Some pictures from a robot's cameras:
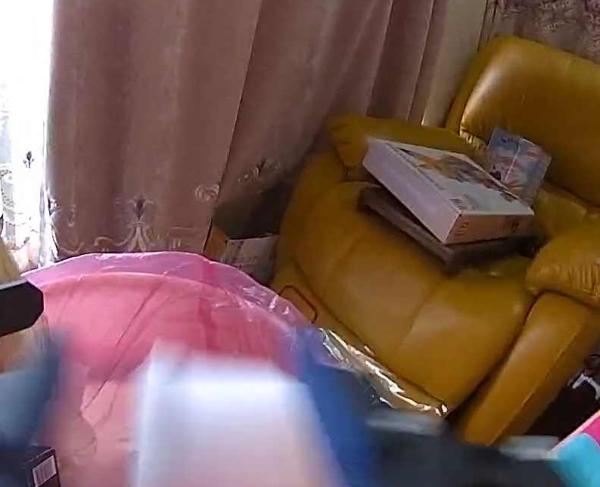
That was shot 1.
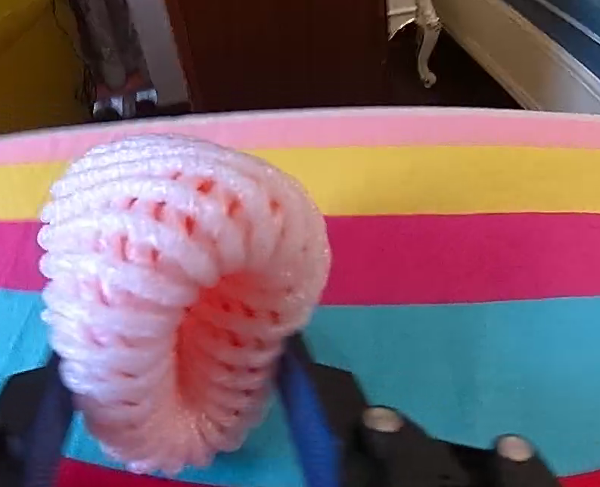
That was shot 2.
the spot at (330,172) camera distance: 0.189 metres
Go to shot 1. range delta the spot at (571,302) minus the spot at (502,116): -0.602 metres
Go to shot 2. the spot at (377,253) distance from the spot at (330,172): 0.045 metres
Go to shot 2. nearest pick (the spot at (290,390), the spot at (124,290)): the spot at (124,290)
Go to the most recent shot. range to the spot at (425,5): 1.322 metres
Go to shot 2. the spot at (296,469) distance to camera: 0.115 metres
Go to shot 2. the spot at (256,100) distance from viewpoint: 0.572 metres
